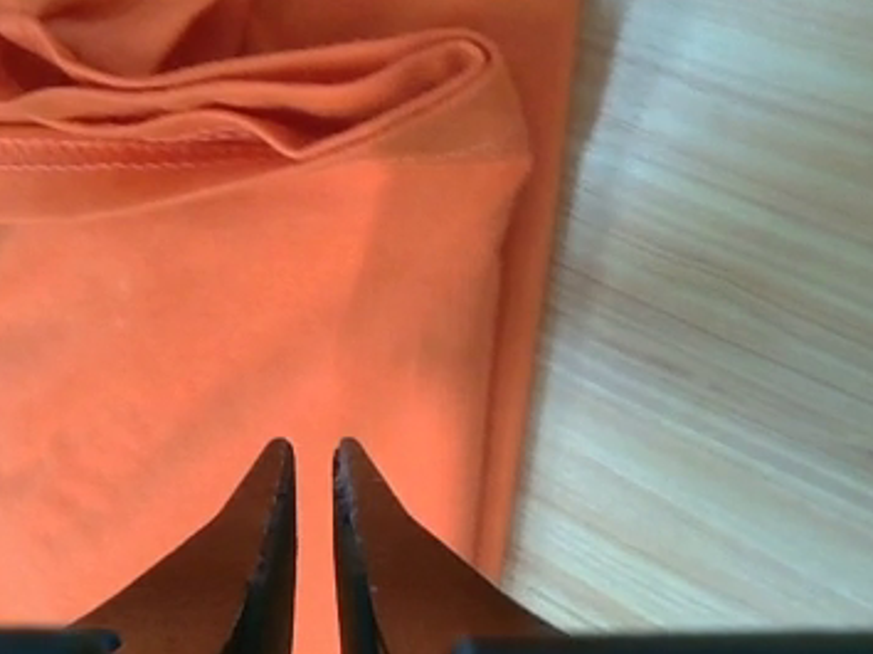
What's the z-distance of the orange cloth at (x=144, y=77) from the camera? Report lengths in metres. Answer in a sentence.
I'd estimate 0.154 m.
The orange cloth right of the gripper? True or false?
False
